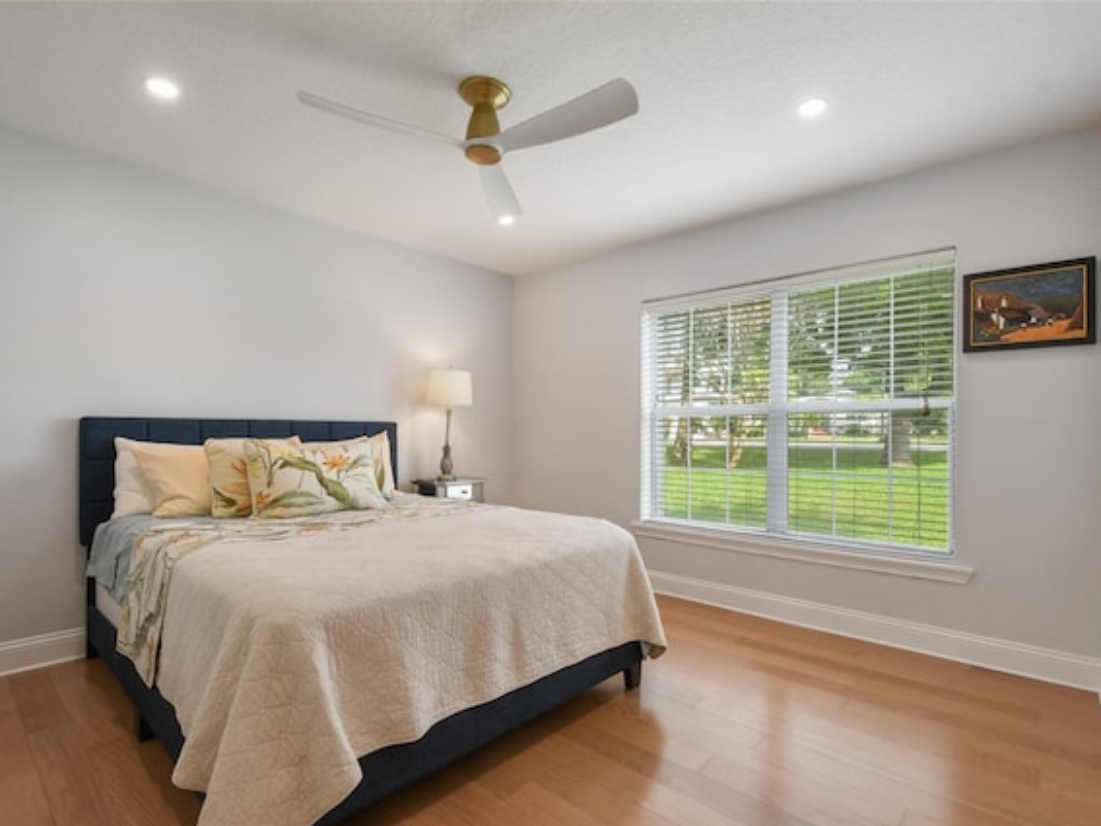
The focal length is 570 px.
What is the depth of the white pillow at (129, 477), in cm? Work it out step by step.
Edge pixels: (133, 440), (131, 515)
Actual size ≈ 36.1 cm
Size in pixels = sqrt((133 - 131)^2 + (515 - 440)^2) = 75 px
Depth = focal length * actual size / size in pixels = 570 * 36.1 / 75 = 274.4 cm
